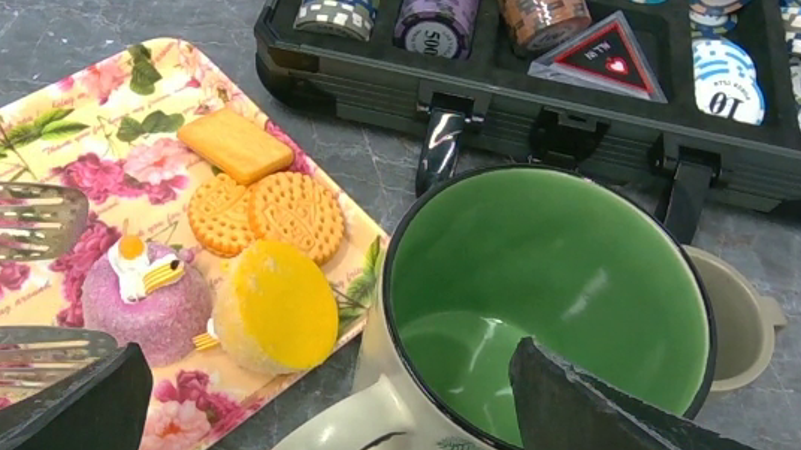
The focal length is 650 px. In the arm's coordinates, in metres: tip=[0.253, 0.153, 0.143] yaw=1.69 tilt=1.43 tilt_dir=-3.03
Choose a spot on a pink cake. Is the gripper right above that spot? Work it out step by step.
Pink cake: at (160, 322)
Spot straight below the gripper: (321, 419)
Error right in the picture: about -0.064 m
Error up in the picture: about 0.061 m
Picture right, in the arm's axes = (cos(yaw), sin(yaw)) = (cos(1.69), sin(1.69)) = (-0.119, 0.993)
Picture up, in the arm's axes = (-sin(yaw), cos(yaw)) = (-0.993, -0.119)
Move = error right * picture right + error up * picture up = -0.064 * (-0.119, 0.993) + 0.061 * (-0.993, -0.119) = (-0.053, -0.071) m
Target = tip + move = (0.253, 0.153) + (-0.053, -0.071) = (0.200, 0.082) m
Length of the move = sqrt((-0.053)^2 + (-0.071)^2) = 0.089 m
Lined up (within 0.02 m)? 0.089 >= 0.02, so no
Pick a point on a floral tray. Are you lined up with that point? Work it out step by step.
Floral tray: at (81, 135)
Spot straight below the gripper: (321, 419)
Error right in the picture: about -0.127 m
Error up in the picture: about 0.184 m
Picture right, in the arm's axes = (cos(yaw), sin(yaw)) = (cos(1.69), sin(1.69)) = (-0.119, 0.993)
Picture up, in the arm's axes = (-sin(yaw), cos(yaw)) = (-0.993, -0.119)
Move = error right * picture right + error up * picture up = -0.127 * (-0.119, 0.993) + 0.184 * (-0.993, -0.119) = (-0.168, -0.148) m
Target = tip + move = (0.253, 0.153) + (-0.168, -0.148) = (0.085, 0.005) m
Length of the move = sqrt((-0.168)^2 + (-0.148)^2) = 0.224 m
Lined up (within 0.02 m)? 0.224 >= 0.02, so no
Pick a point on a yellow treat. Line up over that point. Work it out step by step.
Yellow treat: at (221, 135)
Spot straight below the gripper: (321, 419)
Error right in the picture: about -0.050 m
Error up in the picture: about 0.173 m
Picture right, in the arm's axes = (cos(yaw), sin(yaw)) = (cos(1.69), sin(1.69)) = (-0.119, 0.993)
Picture up, in the arm's axes = (-sin(yaw), cos(yaw)) = (-0.993, -0.119)
Move = error right * picture right + error up * picture up = -0.050 * (-0.119, 0.993) + 0.173 * (-0.993, -0.119) = (-0.166, -0.070) m
Target = tip + move = (0.253, 0.153) + (-0.166, -0.070) = (0.087, 0.083) m
Length of the move = sqrt((-0.166)^2 + (-0.070)^2) = 0.180 m
Lined up already (within 0.02 m)? 0.180 >= 0.02, so no
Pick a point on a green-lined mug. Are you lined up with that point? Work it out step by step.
Green-lined mug: at (526, 254)
Spot straight below the gripper: (321, 419)
Error right in the picture: about 0.080 m
Error up in the picture: about 0.076 m
Picture right, in the arm's axes = (cos(yaw), sin(yaw)) = (cos(1.69), sin(1.69)) = (-0.119, 0.993)
Picture up, in the arm's axes = (-sin(yaw), cos(yaw)) = (-0.993, -0.119)
Move = error right * picture right + error up * picture up = 0.080 * (-0.119, 0.993) + 0.076 * (-0.993, -0.119) = (-0.085, 0.070) m
Target = tip + move = (0.253, 0.153) + (-0.085, 0.070) = (0.168, 0.223) m
Length of the move = sqrt((-0.085)^2 + 0.070^2) = 0.110 m
Lined up (within 0.02 m)? 0.110 >= 0.02, so no
